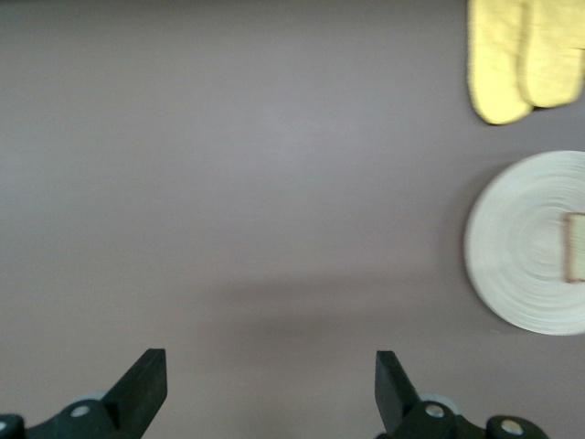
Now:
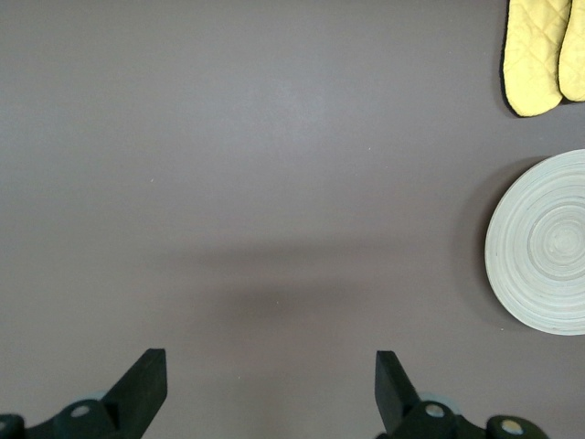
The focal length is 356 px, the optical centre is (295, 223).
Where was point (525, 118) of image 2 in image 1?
[495, 126]
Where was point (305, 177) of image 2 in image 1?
[291, 191]
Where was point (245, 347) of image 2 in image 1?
[243, 354]
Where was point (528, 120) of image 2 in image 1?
[499, 127]
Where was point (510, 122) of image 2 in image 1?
[482, 130]
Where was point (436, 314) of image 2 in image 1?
[425, 317]
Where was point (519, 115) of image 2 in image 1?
[490, 123]
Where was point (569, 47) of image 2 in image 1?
[531, 58]
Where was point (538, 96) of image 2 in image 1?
[507, 105]
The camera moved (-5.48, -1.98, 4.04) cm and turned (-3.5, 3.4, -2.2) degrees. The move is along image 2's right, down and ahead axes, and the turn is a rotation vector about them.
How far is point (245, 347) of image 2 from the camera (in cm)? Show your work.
Same point in image 1: (243, 354)
Lens distortion: small
Corrected for the turn = (243, 354) rotated by (3.5, -3.4, 2.2) degrees = (218, 329)
Shift in x = 218 - 245 = -27 px
Pixels from centre = 218 - 295 = -77 px
Depth = (focal length · move right - pixels from centre · move ahead) / shift = (356 · (-5.48) - (-77) · 4.04) / (-27) = (-1950.88 - (-311.08)) / (-27) = -1639.8 / (-27) = 60.7 cm
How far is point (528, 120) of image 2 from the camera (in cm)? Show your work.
Same point in image 1: (499, 127)
Lens distortion: small
Corrected for the turn = (499, 127) rotated by (3.5, -3.4, 2.2) degrees = (479, 114)
Shift in x = 479 - 528 = -49 px
Pixels from centre = 479 - 295 = 184 px
Depth = (focal length · move right - pixels from centre · move ahead) / shift = (356 · (-5.48) - 184 · 4.04) / (-49) = (-1950.88 - 743.36) / (-49) = -2694.24 / (-49) = 55.0 cm
